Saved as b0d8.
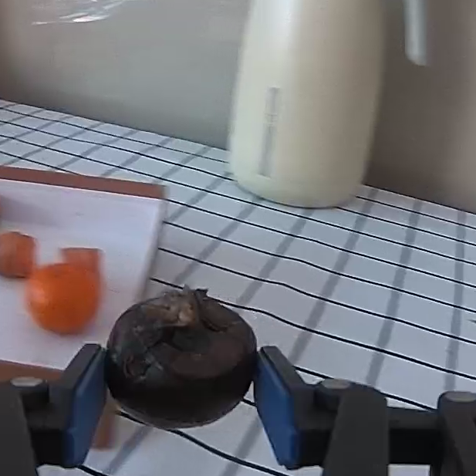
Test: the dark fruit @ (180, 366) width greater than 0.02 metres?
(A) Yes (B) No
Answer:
A
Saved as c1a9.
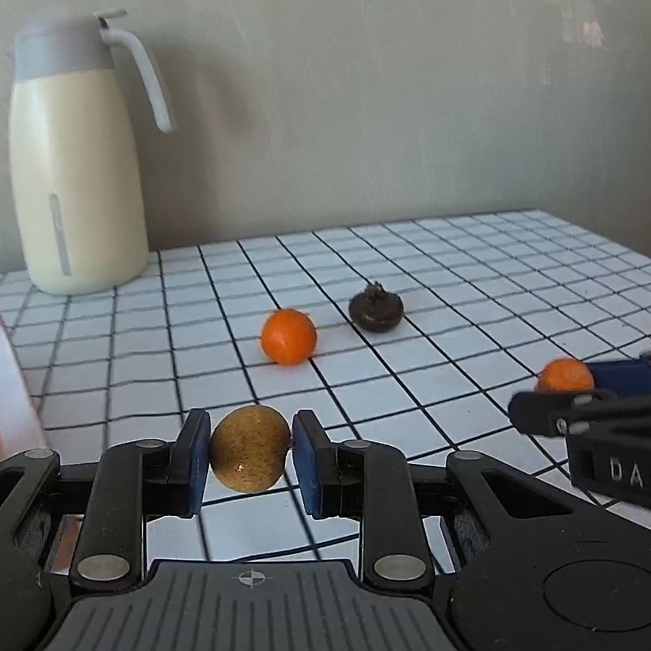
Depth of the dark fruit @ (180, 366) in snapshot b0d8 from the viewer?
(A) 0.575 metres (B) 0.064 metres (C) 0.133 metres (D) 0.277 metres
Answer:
C
